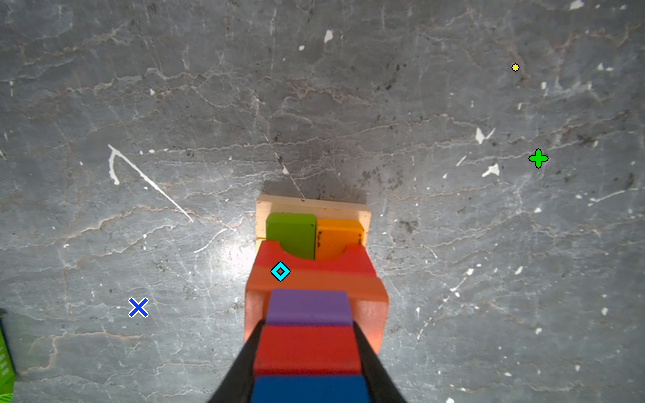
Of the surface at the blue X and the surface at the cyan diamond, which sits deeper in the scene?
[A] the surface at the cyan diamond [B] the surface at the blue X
[B]
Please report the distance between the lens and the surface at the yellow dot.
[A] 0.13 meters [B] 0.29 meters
[A]
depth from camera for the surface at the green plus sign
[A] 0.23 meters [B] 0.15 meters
[B]
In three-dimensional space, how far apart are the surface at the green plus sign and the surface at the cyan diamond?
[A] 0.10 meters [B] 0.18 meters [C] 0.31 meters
[B]
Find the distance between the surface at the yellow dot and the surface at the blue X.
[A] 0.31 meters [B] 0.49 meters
[A]
